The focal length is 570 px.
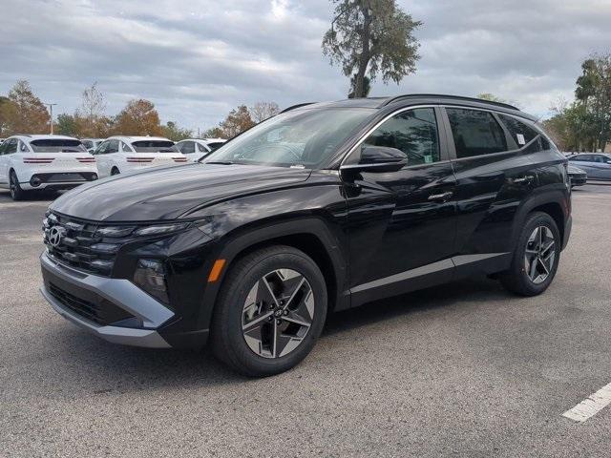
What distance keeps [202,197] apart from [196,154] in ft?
51.6

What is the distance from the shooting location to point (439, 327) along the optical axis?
448 cm

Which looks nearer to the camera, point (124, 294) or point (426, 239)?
point (124, 294)

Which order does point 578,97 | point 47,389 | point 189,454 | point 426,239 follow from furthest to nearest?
point 578,97
point 426,239
point 47,389
point 189,454

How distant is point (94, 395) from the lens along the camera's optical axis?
10.7 ft

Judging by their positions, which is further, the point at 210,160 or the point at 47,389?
the point at 210,160

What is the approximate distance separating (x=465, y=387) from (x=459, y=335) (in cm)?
94

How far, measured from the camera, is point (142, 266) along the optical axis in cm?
309

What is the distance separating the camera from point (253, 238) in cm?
329

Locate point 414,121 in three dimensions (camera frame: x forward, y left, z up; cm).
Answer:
(442, -84, 83)

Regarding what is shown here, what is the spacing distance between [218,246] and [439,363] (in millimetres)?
1693

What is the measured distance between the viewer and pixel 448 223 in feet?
14.2

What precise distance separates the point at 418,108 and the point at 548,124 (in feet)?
216

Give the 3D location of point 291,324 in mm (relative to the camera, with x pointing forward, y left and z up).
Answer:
(3580, 87, -600)

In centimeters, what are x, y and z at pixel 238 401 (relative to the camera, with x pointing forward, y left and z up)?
(321, 38, -97)

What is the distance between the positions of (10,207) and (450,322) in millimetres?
11494

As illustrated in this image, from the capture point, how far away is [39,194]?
16000 mm

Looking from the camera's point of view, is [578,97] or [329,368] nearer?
[329,368]

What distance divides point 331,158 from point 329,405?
1609 mm

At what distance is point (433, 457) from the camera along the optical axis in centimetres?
268

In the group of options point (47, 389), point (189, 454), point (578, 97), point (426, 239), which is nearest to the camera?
point (189, 454)

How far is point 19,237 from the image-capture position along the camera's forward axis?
860 centimetres

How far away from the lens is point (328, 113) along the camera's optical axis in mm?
4500
